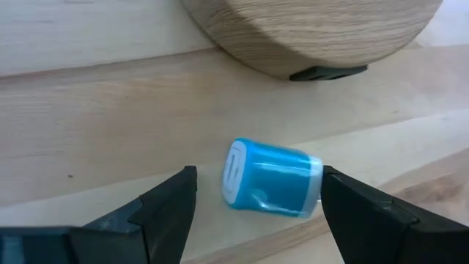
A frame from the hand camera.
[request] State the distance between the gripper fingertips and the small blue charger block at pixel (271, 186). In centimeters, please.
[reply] around 2.1 cm
